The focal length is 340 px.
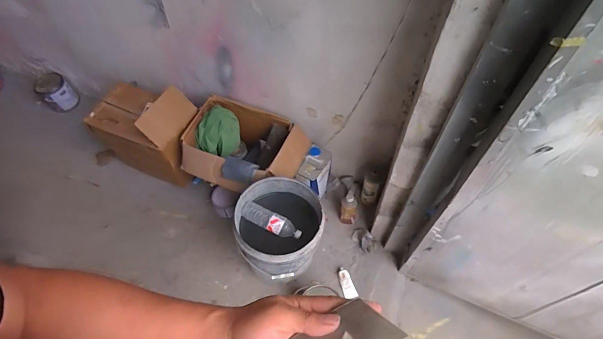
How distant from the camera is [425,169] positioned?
3.421 feet

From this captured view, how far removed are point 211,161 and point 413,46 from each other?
84.0 centimetres

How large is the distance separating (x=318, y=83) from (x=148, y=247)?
996 millimetres

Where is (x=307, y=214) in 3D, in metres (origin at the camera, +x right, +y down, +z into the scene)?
(0.026, 0.197, 1.464)

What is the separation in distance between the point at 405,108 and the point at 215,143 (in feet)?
2.625

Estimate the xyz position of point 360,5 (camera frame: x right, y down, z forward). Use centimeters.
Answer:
(18.1, -49.9, 102.2)

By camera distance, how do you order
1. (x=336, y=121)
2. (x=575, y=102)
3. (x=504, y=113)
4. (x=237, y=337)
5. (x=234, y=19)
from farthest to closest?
(x=336, y=121), (x=234, y=19), (x=504, y=113), (x=575, y=102), (x=237, y=337)

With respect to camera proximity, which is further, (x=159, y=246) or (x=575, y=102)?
(x=159, y=246)

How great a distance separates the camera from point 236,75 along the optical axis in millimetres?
1474

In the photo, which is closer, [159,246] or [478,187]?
[478,187]

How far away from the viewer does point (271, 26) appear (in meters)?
1.159

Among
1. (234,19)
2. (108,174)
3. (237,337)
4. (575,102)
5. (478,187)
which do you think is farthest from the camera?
(108,174)

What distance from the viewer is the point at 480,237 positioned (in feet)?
3.299

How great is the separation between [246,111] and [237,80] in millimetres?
151

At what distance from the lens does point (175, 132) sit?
144.3cm

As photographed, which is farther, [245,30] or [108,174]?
[108,174]

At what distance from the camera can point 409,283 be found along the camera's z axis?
4.660ft

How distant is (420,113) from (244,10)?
672 millimetres

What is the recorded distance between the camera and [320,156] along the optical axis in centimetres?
144.2

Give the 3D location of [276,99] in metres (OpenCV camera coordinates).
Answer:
(-0.112, -0.315, 1.515)

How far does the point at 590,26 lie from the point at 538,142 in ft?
0.819

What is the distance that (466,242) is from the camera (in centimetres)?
105.0

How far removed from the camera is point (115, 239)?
145.3 cm
